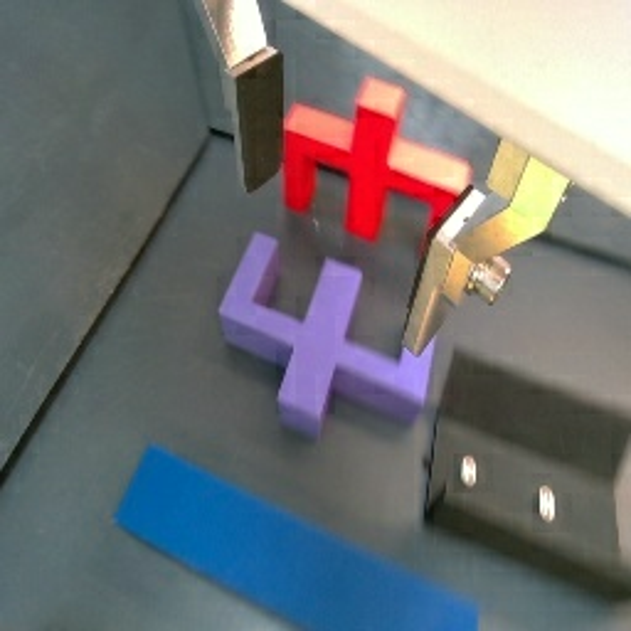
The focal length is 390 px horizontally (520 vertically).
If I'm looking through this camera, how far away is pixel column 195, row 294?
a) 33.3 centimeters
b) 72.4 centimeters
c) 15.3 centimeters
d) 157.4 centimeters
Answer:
a) 33.3 centimeters
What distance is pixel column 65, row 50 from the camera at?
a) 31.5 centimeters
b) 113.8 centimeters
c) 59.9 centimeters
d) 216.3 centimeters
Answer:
a) 31.5 centimeters
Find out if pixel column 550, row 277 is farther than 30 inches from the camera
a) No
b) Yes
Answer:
a) No
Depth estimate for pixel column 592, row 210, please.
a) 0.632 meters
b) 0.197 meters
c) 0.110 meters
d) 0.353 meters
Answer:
d) 0.353 meters
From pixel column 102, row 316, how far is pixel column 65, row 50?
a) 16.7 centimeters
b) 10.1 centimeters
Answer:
a) 16.7 centimeters
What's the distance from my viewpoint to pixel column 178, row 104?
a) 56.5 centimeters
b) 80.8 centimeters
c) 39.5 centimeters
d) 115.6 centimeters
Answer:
c) 39.5 centimeters
